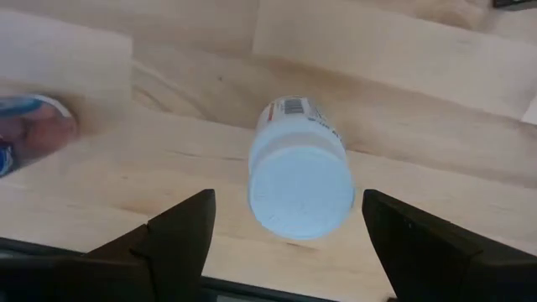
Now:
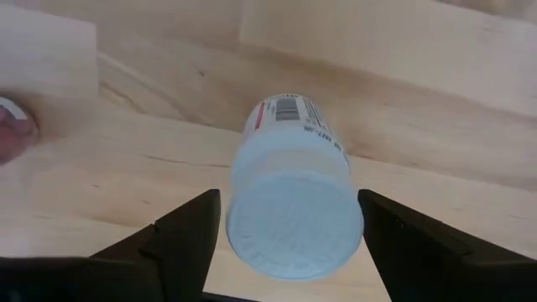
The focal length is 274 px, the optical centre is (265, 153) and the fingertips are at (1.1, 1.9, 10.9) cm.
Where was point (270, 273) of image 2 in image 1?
[280, 234]
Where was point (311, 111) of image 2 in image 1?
[314, 108]
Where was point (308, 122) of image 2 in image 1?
[311, 115]
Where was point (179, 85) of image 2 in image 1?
[201, 89]
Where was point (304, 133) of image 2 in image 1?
[308, 123]
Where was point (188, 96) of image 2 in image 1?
[208, 98]
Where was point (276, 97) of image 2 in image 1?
[283, 98]
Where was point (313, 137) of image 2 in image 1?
[315, 126]
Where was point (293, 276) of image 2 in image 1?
[297, 234]
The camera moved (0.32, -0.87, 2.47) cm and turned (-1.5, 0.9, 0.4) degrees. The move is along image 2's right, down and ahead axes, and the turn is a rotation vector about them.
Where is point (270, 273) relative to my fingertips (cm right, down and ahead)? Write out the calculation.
In image 1: (280, 234)
Lens distortion: small
With the camera's turn undone = (280, 234) rotated by (1.5, -0.9, -0.4) degrees = (276, 226)
Disparity in y = 226 − 273 = -47 px
Pixels from centre = 226 − 153 = 73 px
Depth = (focal length × move down − pixels from centre × move ahead) ÷ disparity = (274 × (-0.87) − 73 × 2.47) ÷ (-47) = (-238.38 − 180.31) ÷ (-47) = -418.69 ÷ (-47) = 8.9 cm
Right of the camera = (x − centre x) × depth ÷ focal length = (270 − 265) × 8.9 ÷ 274 = 0.2 cm
Down from the camera = (y − centre y) × depth ÷ focal length = (273 − 153) × 8.9 ÷ 274 = 3.9 cm
From the fingertips = (right, down, depth) − fingertips = (0.2, 3.9, 8.9) − (1.1, 1.9, 10.9) = (-0.9, 2.0, -2.0) cm
Is that point where the fingertips would close? maybe
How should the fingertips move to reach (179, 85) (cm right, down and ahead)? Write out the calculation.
In image 1: (201, 89)
Lens distortion: small
With the camera's turn undone = (201, 89) rotated by (1.5, -0.9, -0.4) degrees = (196, 82)
Disparity in x = 196 − 179 = 17 px
Pixels from centre = 196 − 265 = -69 px
Depth = (focal length × move right − pixels from centre × move ahead) ÷ disparity = (274 × 0.32 − (-69) × 2.47) ÷ 17 = (87.68 − (-170.43)) ÷ 17 = 258.11 ÷ 17 = 15.2 cm
Right of the camera = (x − centre x) × depth ÷ focal length = (179 − 265) × 15.2 ÷ 274 = -4.8 cm
Down from the camera = (y − centre y) × depth ÷ focal length = (85 − 153) × 15.2 ÷ 274 = -3.8 cm
From the fingertips = (right, down, depth) − fingertips = (-4.8, -3.8, 15.2) − (1.1, 1.9, 10.9) = (-5.9, -5.7, 4.3) cm
Is that point where the fingertips would close? no
